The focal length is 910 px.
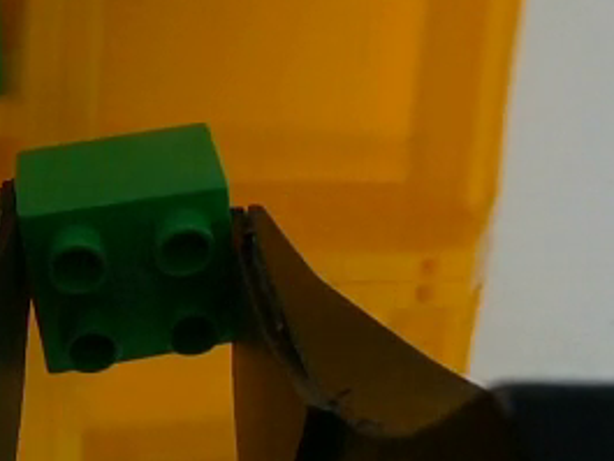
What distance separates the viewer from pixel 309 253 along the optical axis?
295 mm

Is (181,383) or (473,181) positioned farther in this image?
(181,383)

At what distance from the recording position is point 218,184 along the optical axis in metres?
0.134

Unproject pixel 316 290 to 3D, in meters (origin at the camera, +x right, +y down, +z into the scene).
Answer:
(0.001, 0.007, 0.106)

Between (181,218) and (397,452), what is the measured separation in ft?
0.296

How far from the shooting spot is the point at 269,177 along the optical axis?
14.28 inches

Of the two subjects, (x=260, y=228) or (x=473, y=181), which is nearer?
(x=260, y=228)

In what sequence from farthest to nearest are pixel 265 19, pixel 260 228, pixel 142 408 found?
pixel 142 408 → pixel 265 19 → pixel 260 228

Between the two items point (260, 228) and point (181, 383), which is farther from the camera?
point (181, 383)

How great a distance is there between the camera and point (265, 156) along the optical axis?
14.14 inches

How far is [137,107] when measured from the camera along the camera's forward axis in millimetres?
333

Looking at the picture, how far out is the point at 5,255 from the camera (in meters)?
0.114

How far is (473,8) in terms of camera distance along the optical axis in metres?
0.338

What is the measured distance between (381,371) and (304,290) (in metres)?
0.023

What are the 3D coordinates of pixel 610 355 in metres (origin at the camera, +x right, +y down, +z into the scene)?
(0.142, 0.058, 0.468)

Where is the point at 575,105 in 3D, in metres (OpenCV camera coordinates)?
(0.116, -0.056, 0.414)

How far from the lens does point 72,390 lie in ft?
0.914

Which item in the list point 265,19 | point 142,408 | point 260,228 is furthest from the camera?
point 142,408

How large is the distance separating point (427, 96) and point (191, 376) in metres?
0.149

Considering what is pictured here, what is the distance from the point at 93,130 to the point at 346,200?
4.99 inches

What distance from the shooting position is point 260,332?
104mm

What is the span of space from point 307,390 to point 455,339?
260 mm

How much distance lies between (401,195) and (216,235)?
9.33 inches
